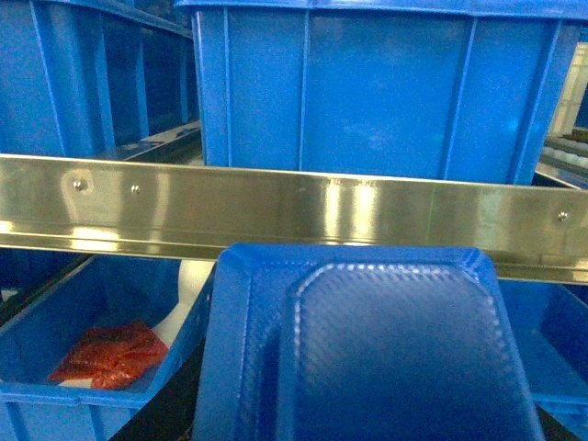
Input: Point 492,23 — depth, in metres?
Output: I'd say 0.290 m.
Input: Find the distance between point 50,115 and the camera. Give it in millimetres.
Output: About 344 mm.
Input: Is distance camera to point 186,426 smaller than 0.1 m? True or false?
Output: true
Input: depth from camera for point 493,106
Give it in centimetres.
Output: I'd say 31.8 cm.
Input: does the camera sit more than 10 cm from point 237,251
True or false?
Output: false
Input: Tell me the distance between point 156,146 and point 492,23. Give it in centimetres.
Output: Roughly 34.0 cm.
